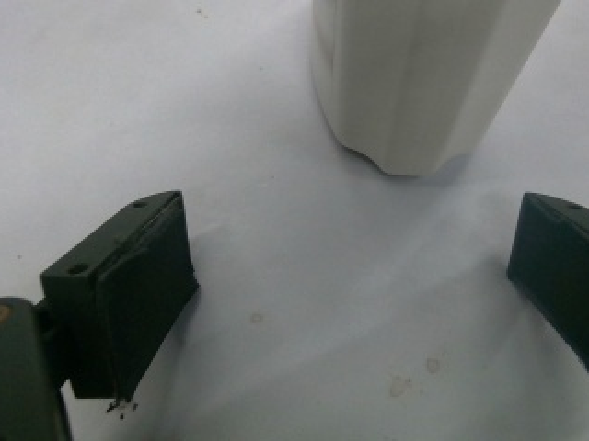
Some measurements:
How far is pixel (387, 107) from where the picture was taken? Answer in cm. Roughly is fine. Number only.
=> 9
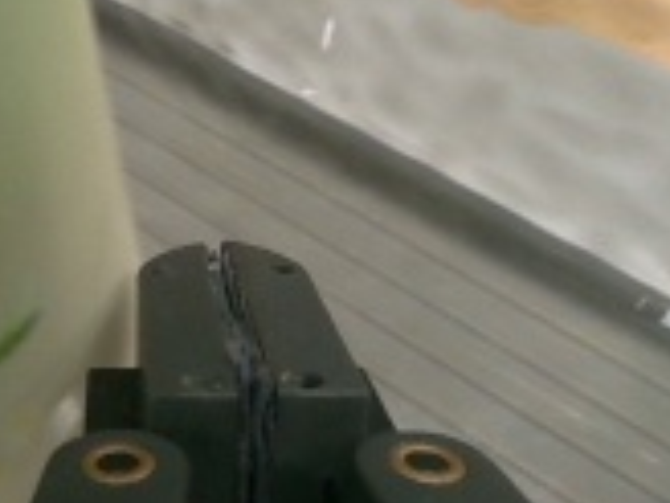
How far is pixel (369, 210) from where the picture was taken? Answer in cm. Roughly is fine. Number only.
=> 20
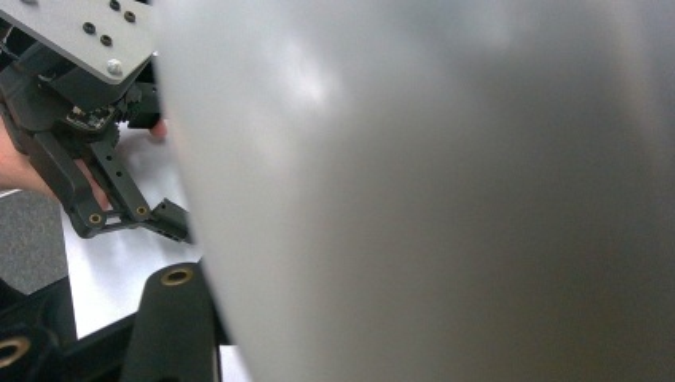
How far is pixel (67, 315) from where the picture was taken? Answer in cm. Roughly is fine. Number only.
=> 29
